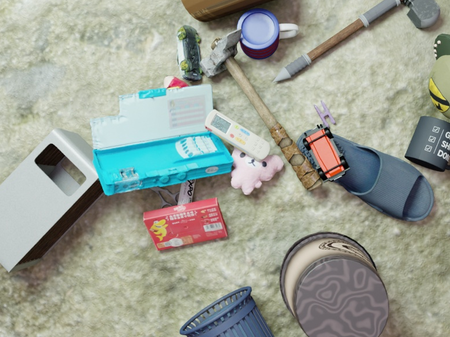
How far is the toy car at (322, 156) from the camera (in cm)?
90.8
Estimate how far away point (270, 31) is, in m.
0.934
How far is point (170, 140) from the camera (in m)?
0.880
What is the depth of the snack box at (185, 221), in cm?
94.8
